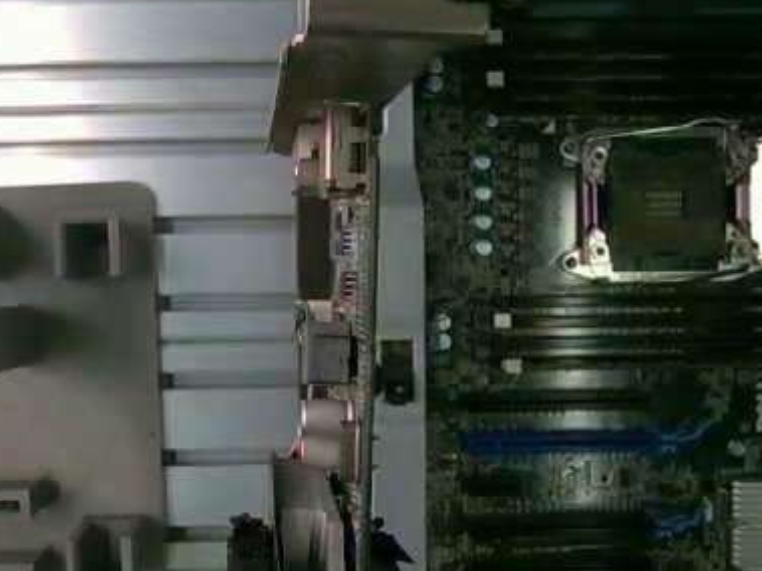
How much jaw opening does the CPU socket seen at (662,214) require? Roughly is fine. Say it as you would aloud.
=> Eighty-two millimetres.
The CPU socket seen at (662,214) is how far from the camera? Roughly is fine. Say it as you would aloud.
=> Three hundred eighty-five millimetres.
How far back from the lens is the motherboard seen at (674,274)? Roughly is fine. Say it as you would aloud.
=> Three hundred eighty-six millimetres.
